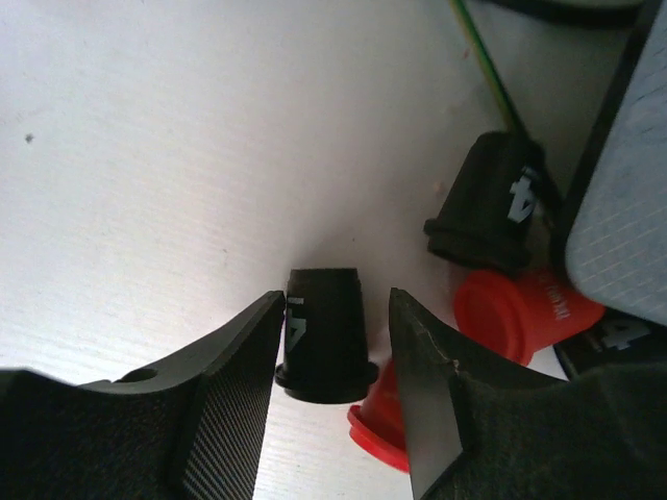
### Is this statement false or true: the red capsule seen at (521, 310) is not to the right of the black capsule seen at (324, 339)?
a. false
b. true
a. false

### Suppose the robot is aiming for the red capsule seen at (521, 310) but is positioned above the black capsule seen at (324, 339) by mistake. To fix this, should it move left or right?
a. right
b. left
a. right

